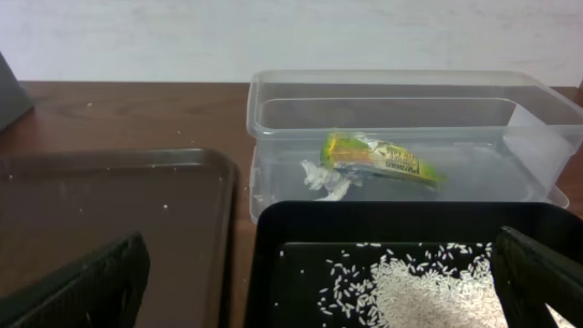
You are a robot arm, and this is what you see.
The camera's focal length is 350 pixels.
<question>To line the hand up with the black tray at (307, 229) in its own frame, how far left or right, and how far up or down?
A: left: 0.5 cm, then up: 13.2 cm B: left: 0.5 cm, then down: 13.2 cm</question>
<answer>B</answer>
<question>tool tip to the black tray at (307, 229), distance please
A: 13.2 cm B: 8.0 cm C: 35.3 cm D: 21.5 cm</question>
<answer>D</answer>
